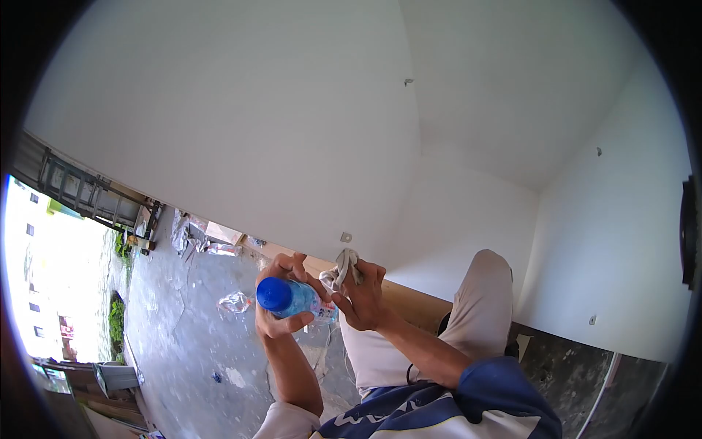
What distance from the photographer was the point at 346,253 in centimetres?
36.2

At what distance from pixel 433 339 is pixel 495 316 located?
5.54 inches

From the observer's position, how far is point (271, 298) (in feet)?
0.789

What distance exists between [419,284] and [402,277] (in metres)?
0.058

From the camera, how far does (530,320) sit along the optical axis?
41.9 centimetres

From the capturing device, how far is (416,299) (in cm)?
69.8

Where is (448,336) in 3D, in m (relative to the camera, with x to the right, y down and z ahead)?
(0.218, 0.238, 0.444)

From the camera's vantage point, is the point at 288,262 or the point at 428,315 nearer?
the point at 288,262

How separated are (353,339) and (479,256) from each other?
0.407 m

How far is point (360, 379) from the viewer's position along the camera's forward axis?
0.527 metres

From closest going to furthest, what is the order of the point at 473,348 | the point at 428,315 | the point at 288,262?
the point at 288,262 < the point at 473,348 < the point at 428,315

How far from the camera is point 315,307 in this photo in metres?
0.327

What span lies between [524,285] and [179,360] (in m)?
1.914

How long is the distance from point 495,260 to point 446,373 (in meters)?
0.255

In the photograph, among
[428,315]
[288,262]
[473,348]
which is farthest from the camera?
[428,315]

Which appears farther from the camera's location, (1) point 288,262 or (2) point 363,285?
(2) point 363,285

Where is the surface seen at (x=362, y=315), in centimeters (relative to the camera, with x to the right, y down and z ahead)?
(1.8, 14.7, 38.1)

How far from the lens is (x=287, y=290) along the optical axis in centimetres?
24.9

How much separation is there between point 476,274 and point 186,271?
4.942 feet

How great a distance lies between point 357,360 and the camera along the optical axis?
22.15 inches

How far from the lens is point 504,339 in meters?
0.370

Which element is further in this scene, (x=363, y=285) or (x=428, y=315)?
(x=428, y=315)

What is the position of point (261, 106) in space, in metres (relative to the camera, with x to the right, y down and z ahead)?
(-0.562, -0.776, 1.160)
